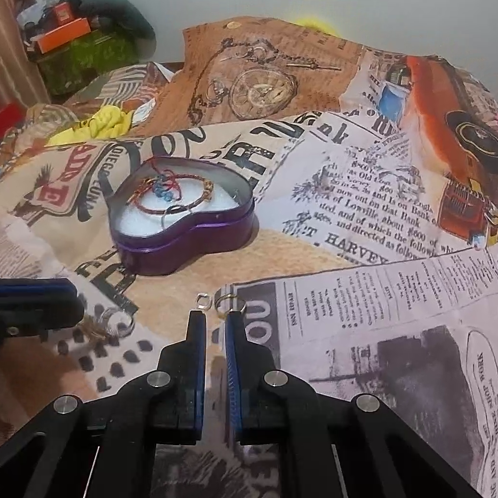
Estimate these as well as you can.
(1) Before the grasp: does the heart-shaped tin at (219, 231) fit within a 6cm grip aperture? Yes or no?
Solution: No.
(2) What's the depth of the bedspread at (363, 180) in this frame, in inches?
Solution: The bedspread at (363, 180) sits about 9.0in away.
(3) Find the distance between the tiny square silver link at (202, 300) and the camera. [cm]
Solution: 18.2cm or so.
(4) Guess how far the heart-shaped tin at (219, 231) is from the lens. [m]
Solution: It's 0.193m away.
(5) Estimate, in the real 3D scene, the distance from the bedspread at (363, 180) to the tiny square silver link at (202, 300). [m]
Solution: Straight line: 0.170m.
